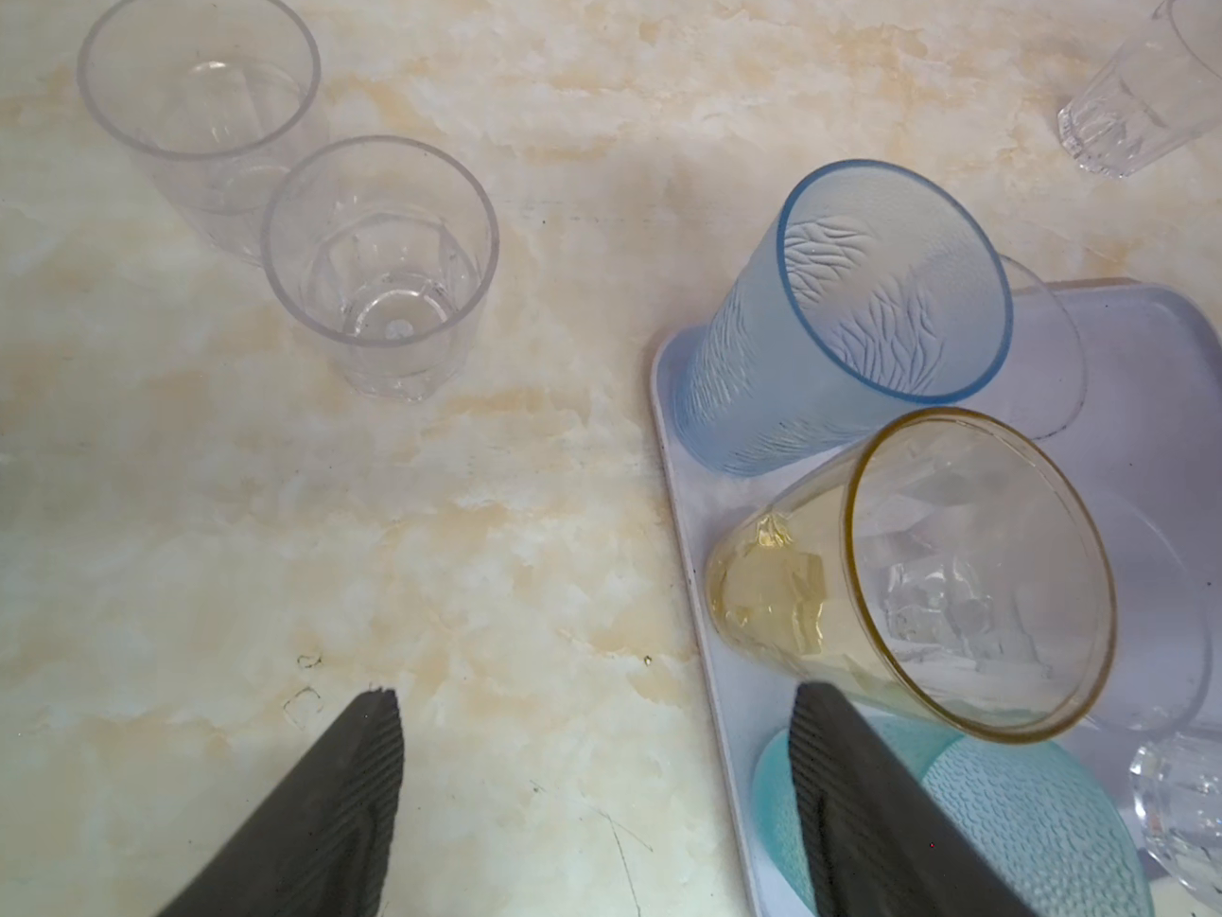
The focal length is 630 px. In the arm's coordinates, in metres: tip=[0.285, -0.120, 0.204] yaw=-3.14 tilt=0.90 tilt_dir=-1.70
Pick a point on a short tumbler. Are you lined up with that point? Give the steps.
Short tumbler: pixel (375, 291)
Spot straight below the gripper: (509, 691)
Offset right in the image ≈ -0.074 m
Offset up in the image ≈ 0.168 m
Image right, in the arm's axes = (cos(yaw), sin(yaw)) = (cos(-3.14), sin(-3.14)) = (-1.000, -0.002)
Image up, in the arm's axes = (-sin(yaw), cos(yaw)) = (0.002, -1.000)
Move = offset right · image right + offset up · image up = -0.074 · (-1.000, -0.002) + 0.168 · (0.002, -1.000) = (0.074, -0.168) m
Target = tip + move = (0.285, -0.120) + (0.074, -0.168) = (0.359, -0.288) m
Distance to move = √(0.074² + (-0.168)²) = 0.184 m
Lined up (within 0.02 m)? 0.184 ≥ 0.02, so no
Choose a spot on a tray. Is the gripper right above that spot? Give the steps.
Tray: pixel (1163, 442)
Spot straight below the gripper: (509, 691)
Offset right in the image ≈ 0.383 m
Offset up in the image ≈ 0.120 m
Image right, in the arm's axes = (cos(yaw), sin(yaw)) = (cos(-3.14), sin(-3.14)) = (-1.000, -0.002)
Image up, in the arm's axes = (-sin(yaw), cos(yaw)) = (0.002, -1.000)
Move = offset right · image right + offset up · image up = 0.383 · (-1.000, -0.002) + 0.120 · (0.002, -1.000) = (-0.383, -0.121) m
Target = tip + move = (0.285, -0.120) + (-0.383, -0.121) = (-0.098, -0.241) m
Distance to move = √((-0.383)² + (-0.121)²) = 0.402 m
Lined up (within 0.02 m)? 0.402 ≥ 0.02, so no
